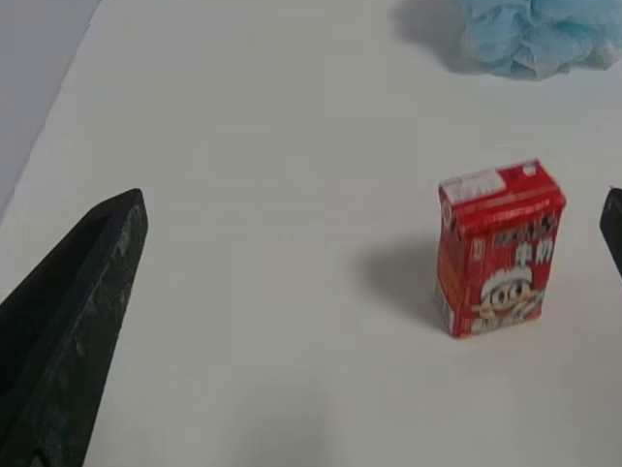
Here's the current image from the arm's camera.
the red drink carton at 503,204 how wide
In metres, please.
about 0.050 m
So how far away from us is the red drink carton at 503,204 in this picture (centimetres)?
about 26.2 cm
